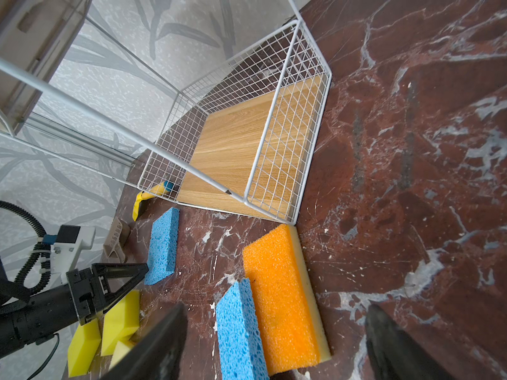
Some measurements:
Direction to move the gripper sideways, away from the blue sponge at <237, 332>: right.
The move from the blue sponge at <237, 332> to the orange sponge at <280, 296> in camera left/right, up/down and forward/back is 4 cm to the right, 3 cm up and 0 cm back.
